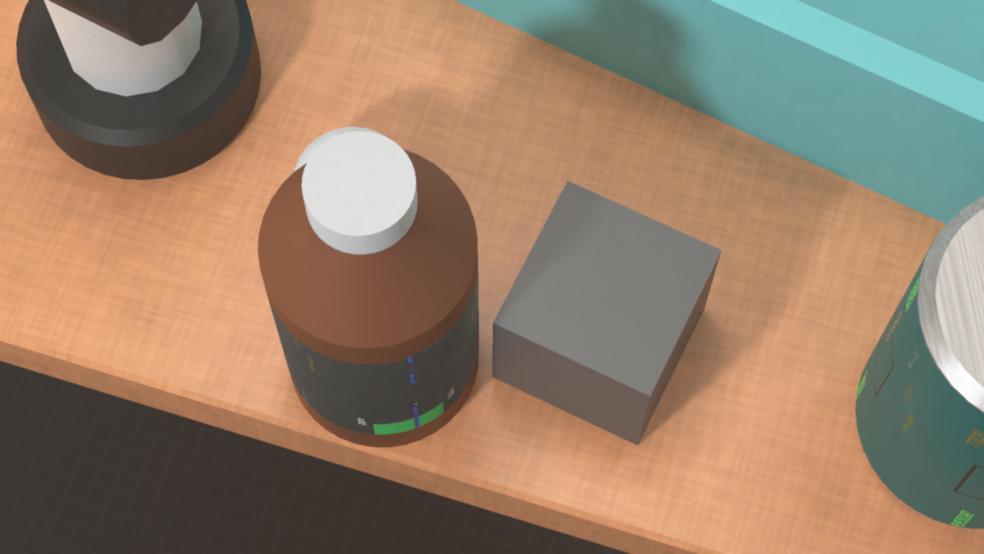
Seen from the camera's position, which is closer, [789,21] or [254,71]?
[789,21]

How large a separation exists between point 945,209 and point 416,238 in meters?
0.21

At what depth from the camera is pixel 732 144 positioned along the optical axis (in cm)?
69.0

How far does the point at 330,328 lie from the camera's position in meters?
0.56

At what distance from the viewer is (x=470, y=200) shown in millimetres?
682

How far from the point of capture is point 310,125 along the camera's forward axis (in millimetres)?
692

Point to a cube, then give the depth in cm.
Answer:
(602, 312), 61.2 cm

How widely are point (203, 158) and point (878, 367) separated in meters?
0.23

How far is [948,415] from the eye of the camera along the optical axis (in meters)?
0.56

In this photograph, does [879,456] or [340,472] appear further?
[340,472]

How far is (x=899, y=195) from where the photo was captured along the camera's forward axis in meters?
0.68

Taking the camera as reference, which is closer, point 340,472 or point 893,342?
point 893,342

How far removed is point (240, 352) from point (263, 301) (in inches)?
0.76

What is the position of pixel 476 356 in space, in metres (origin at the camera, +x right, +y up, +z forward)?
(-0.005, -0.025, 0.641)

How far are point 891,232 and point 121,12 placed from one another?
26.9 centimetres

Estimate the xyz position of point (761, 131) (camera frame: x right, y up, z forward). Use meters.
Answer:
(0.091, 0.049, 0.685)

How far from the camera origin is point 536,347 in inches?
24.11

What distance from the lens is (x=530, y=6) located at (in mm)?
687
